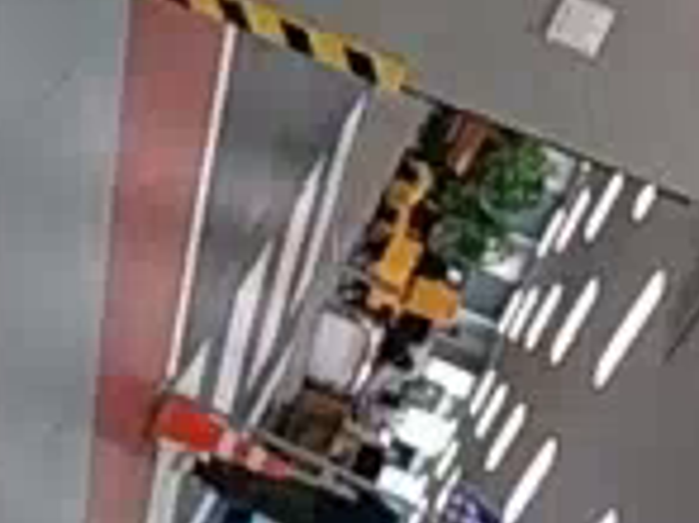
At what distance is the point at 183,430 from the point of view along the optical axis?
4976 millimetres

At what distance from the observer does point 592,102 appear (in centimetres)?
257.3

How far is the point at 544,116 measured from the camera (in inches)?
103.87

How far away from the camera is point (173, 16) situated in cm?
324.9

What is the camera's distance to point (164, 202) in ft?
12.980

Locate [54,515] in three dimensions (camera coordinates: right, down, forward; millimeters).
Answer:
(-1272, 1091, 4352)

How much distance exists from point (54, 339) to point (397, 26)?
5.399 feet

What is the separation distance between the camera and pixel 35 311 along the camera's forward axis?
3178mm

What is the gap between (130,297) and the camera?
4.063 m

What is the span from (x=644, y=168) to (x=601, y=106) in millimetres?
198

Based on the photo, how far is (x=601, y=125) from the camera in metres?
2.605

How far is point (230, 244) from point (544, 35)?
296.6 cm

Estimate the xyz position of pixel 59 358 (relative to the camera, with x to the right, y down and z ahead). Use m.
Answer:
(-1.028, 0.343, 3.560)

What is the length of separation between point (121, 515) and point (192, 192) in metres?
2.142

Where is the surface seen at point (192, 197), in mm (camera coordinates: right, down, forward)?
(-671, -273, 4294)

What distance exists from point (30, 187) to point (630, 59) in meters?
1.589

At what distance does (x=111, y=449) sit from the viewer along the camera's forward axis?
4794mm
